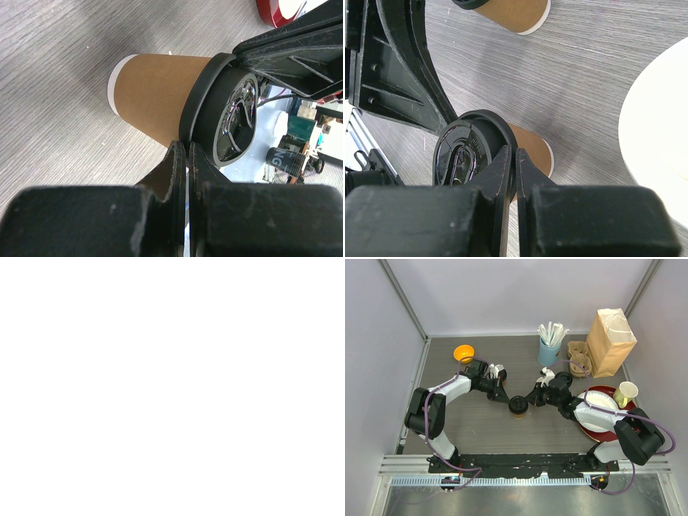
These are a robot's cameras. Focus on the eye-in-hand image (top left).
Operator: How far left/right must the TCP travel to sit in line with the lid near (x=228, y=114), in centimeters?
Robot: 2.8 cm to the right
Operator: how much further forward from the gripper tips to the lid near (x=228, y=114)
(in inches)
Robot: approximately 0.5 in
